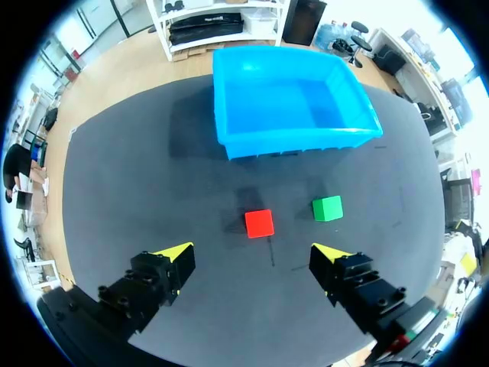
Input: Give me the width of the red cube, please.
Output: 1.2 inches.
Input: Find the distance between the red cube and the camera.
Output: 7.0 inches.
